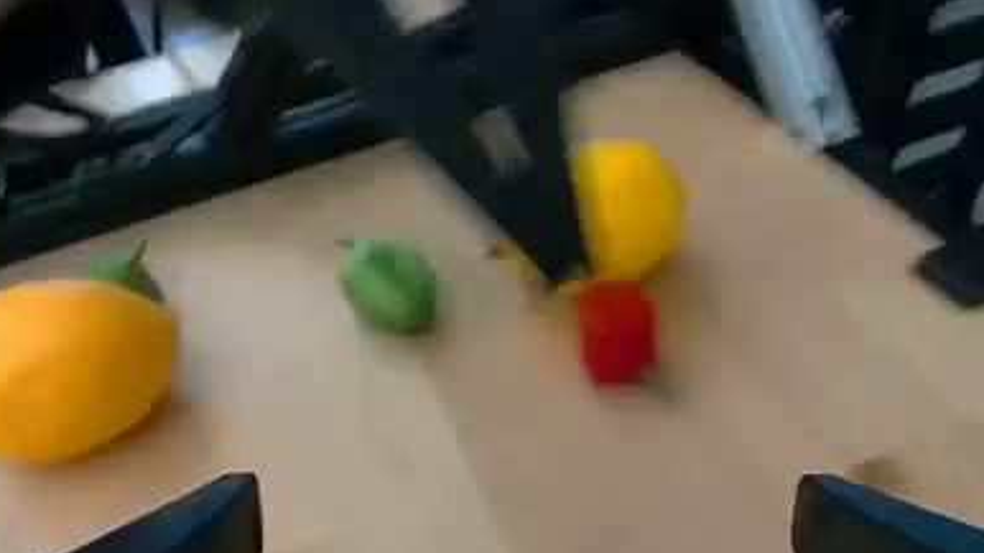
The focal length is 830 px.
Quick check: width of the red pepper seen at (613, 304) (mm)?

23 millimeters

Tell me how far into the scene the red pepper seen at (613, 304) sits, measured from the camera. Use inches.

10.3 inches

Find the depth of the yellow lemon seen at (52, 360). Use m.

0.248 meters

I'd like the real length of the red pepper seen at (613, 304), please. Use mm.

34 millimeters

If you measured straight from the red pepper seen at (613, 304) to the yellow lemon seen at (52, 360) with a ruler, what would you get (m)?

0.173 meters

